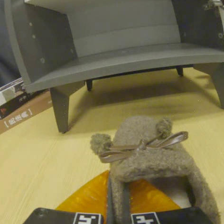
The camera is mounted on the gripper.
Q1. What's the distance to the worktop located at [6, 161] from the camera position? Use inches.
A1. around 9.7 in

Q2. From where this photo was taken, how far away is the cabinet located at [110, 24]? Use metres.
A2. around 0.398 m

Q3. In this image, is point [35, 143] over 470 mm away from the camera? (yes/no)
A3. no

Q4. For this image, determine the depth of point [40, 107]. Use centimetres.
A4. around 43.1 cm

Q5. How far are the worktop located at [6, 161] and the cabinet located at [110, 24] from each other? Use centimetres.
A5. around 49.0 cm

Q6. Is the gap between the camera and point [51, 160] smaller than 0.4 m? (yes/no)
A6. yes

